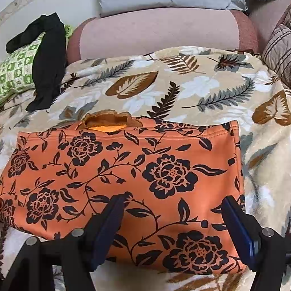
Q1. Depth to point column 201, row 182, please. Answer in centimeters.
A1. 21.9

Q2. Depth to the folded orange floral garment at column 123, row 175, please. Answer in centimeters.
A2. 25.5

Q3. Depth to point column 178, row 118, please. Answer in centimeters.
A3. 35.6

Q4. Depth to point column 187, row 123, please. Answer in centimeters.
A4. 31.3

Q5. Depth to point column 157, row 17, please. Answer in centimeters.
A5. 52.4

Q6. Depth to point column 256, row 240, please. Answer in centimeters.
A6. 5.9

